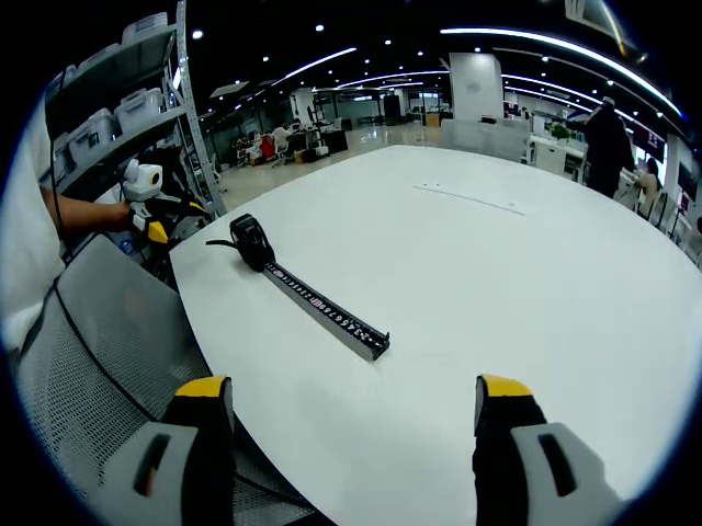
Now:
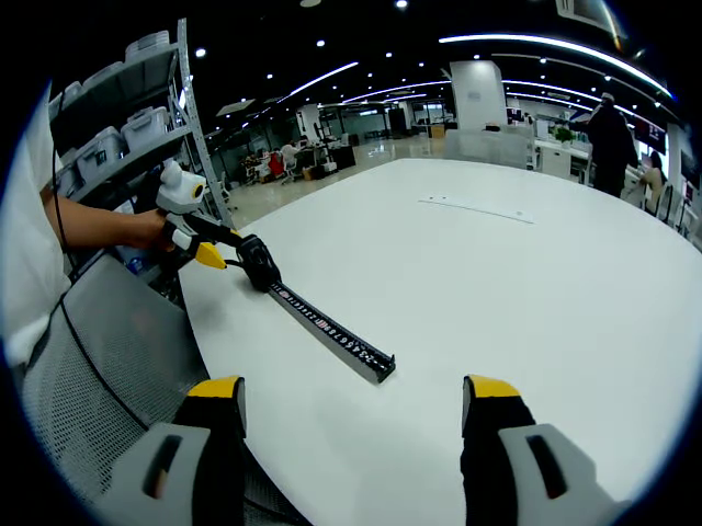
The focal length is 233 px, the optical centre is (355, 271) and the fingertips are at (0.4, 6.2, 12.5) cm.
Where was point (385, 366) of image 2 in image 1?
[380, 344]
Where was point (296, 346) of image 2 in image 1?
[291, 325]
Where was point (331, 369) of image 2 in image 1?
[326, 348]
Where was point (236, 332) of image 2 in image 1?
[230, 311]
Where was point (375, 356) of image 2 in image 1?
[370, 334]
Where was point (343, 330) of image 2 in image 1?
[338, 308]
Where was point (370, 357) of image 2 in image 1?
[365, 335]
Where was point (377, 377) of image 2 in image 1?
[373, 354]
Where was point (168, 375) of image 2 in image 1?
[162, 356]
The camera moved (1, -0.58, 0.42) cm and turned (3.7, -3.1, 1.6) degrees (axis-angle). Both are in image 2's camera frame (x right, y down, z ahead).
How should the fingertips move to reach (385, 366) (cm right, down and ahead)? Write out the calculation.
Same point in image 1: (380, 344)
Lens distortion: small
Corrected for the turn = (380, 344) rotated by (-3.7, 3.1, -1.6) degrees = (396, 361)
Parallax in x = 396 - 385 = 11 px
Pixels from centre = 396 - 355 = 41 px
Depth = (focal length * move right - pixels from centre * move ahead) / parallax = (233 * 1 - 41 * 0.42) / 11 = (233 - 17.22) / 11 = 215.78 / 11 = 19.6 cm
Right of the camera ~ 2.7 cm
Down from the camera ~ 8.5 cm
From the fingertips = (right, down, depth) - fingertips = (2.7, 8.5, 19.6) - (0.4, 6.2, 12.5) = (2.3, 2.3, 7.1) cm
Is that point where the fingertips would close? no
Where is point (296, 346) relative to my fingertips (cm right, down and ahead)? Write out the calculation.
Same point in image 1: (291, 325)
Lens distortion: small
Corrected for the turn = (291, 325) rotated by (-3.7, 3.1, -1.6) degrees = (305, 342)
Parallax in x = 305 - 296 = 9 px, too small to triangulate
Depth by eye ~ 26.1 cm
Right of the camera ~ -7.0 cm
Down from the camera ~ 8.9 cm
From the fingertips = (right, down, depth) - fingertips = (-7.0, 8.9, 26.1) - (0.4, 6.2, 12.5) = (-7.4, 2.7, 13.6) cm
Is that point where the fingertips would close? no
